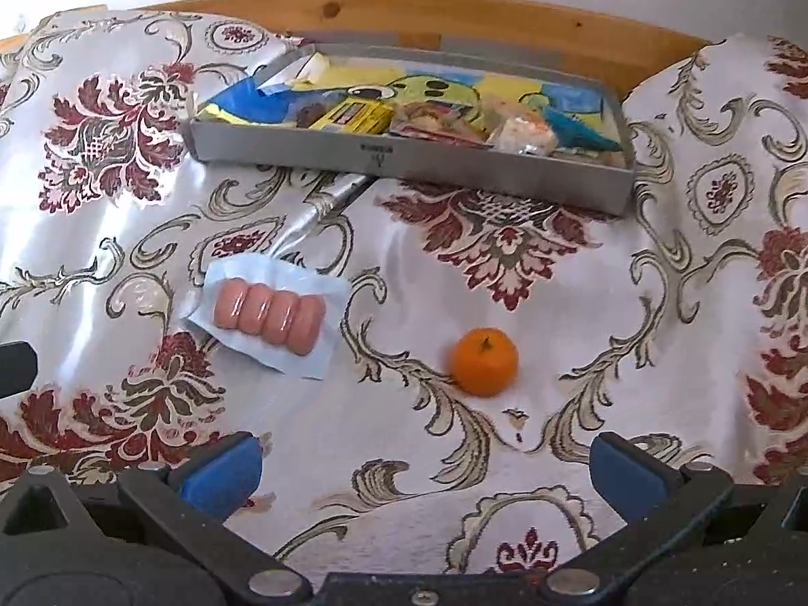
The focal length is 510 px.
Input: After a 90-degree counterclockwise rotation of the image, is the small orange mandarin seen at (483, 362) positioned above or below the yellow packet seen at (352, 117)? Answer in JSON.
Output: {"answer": "above"}
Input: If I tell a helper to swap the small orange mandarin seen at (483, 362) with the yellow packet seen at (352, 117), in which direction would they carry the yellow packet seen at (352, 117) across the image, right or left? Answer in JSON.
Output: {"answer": "right"}
